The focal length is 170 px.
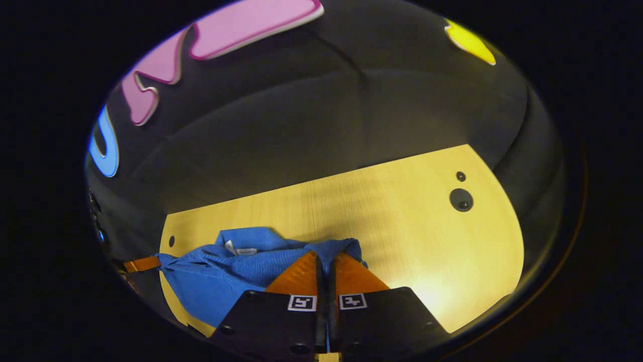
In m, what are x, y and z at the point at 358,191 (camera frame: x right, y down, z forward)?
(0.072, 0.014, 0.310)

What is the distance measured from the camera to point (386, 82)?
0.15 meters

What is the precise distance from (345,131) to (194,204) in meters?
0.49

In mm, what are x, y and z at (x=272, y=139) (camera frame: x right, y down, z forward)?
(-77, -80, 229)

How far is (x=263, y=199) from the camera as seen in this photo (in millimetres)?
357

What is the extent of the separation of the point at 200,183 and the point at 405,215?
439 mm

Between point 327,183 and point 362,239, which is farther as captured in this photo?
point 327,183

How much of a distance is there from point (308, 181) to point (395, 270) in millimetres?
266

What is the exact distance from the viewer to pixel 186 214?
409mm

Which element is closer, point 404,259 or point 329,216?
point 404,259

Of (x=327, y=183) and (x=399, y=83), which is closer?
(x=399, y=83)

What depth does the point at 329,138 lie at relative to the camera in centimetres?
24.5

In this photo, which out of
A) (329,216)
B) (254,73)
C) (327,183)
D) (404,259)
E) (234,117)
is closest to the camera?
(254,73)

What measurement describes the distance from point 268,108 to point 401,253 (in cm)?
30.8

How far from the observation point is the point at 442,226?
215 mm

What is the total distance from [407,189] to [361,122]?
6.65 inches

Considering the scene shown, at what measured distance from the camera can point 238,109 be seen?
0.554 ft

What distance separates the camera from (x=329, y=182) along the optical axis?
340 millimetres

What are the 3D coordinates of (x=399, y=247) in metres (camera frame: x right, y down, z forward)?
(0.123, 0.114, 0.220)

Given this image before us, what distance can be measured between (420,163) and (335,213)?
0.22 meters

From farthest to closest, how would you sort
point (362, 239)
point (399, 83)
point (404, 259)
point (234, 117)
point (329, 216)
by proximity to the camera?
point (329, 216) > point (362, 239) > point (404, 259) > point (234, 117) > point (399, 83)

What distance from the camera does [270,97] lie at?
6.42 inches

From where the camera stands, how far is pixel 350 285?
3.04 inches
